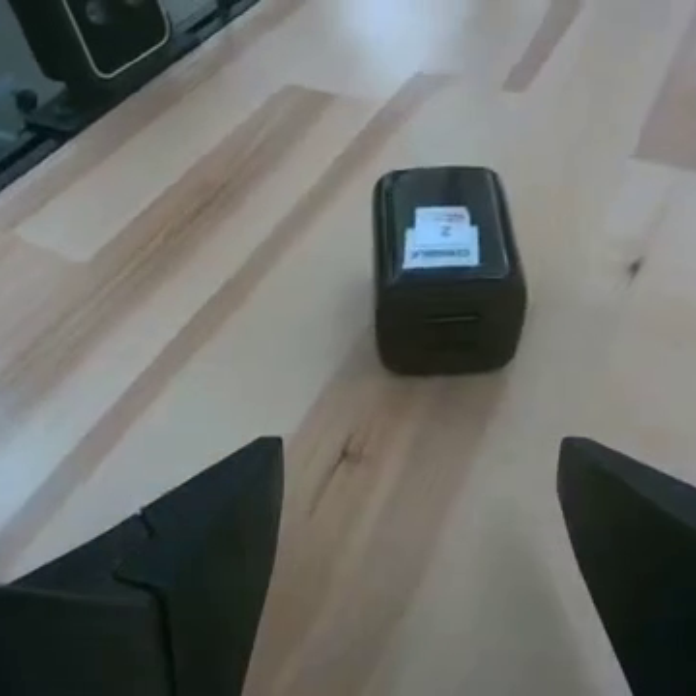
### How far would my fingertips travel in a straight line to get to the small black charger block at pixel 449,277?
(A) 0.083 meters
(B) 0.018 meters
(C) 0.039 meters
C

